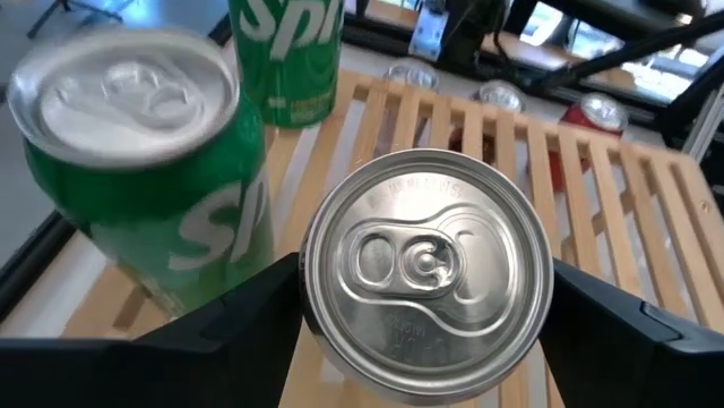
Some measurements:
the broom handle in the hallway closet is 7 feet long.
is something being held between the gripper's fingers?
yes, the gripper has something between its two black fingers.
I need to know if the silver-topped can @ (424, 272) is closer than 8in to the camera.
Yes
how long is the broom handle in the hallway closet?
the broom handle is 7 feet long.
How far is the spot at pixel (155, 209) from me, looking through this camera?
3.8in
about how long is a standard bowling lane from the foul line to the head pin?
it's 60 feet, or about 18.3 meters, from the foul line to the head pin.
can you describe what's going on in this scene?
a gripper with black fingers is holding a can with its silver top facing the camera, above a slatted wooden surface. two green cans stand on the left, and a few more cans, including a red one, are visible further back. the background is cluttered with dark frames and bright patches of light.
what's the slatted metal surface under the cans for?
the slatted surface actually looks like light wood rather than metal, and it seems to be there to hold things like the cans.
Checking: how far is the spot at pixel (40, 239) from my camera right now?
13.6in
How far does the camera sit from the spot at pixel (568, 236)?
10.4in
